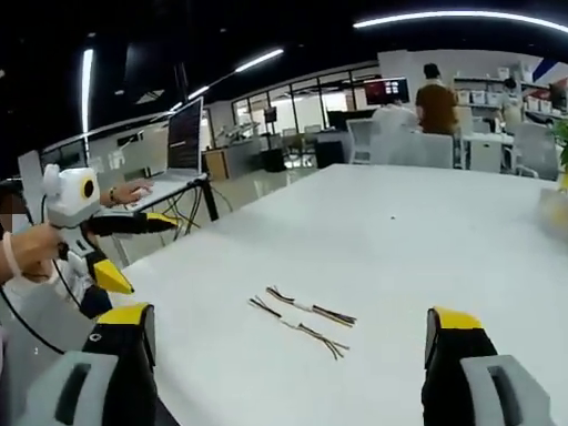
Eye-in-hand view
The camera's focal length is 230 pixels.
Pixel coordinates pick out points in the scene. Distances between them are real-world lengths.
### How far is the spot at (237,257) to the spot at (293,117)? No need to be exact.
roughly 5.4 m

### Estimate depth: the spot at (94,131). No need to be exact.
4.0 m.

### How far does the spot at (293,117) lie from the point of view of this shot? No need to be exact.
Close to 5.3 m.

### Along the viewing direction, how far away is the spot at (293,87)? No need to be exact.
About 5.2 m.

